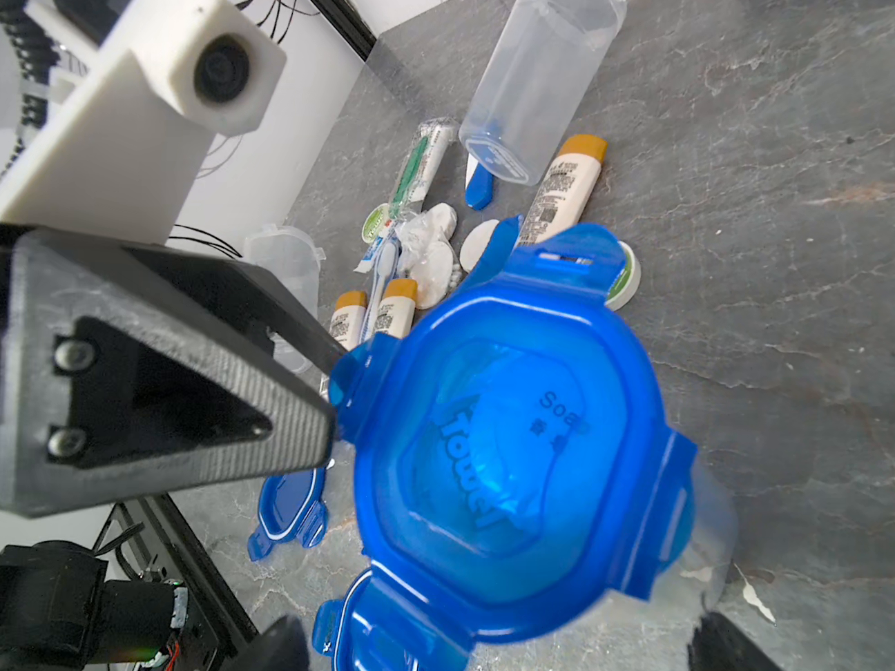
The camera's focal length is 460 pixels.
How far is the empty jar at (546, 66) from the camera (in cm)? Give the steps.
True span ~ 7.9 cm
Endpoints: (496, 44), (588, 85)
Span in the image = sqrt((588 - 496)**2 + (85 - 44)**2) = 101 px
Distance = focal length * true span / span in the image = 460 * 7.9 / 101 = 36.0 cm
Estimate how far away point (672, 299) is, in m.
0.271
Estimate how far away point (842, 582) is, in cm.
18.3
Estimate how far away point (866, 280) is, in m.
0.216
